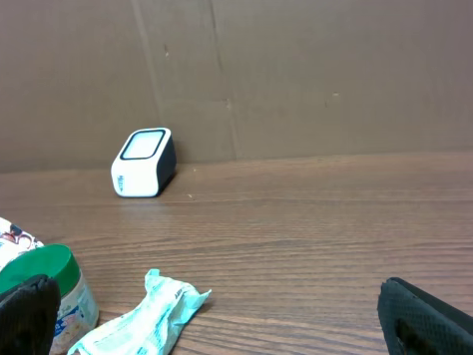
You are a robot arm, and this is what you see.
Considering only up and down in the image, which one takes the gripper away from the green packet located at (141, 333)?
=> up
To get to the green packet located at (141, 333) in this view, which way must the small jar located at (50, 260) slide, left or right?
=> right
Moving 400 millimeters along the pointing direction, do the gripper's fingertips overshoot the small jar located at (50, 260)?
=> yes
